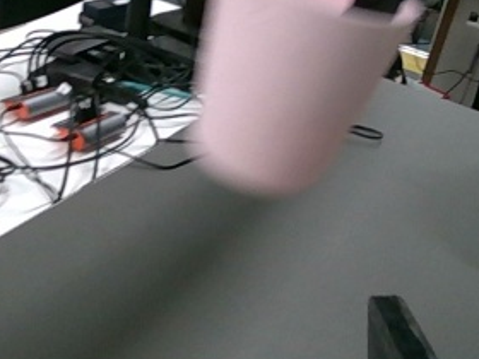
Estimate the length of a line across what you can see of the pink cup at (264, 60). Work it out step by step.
Real size ≈ 7.7 cm
Edges: (206, 28), (360, 114)
Apparent size = √((360 − 206)² + (114 − 28)²) = 176 px
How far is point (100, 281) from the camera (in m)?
0.692
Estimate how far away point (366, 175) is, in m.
1.001
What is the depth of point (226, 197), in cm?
87.8
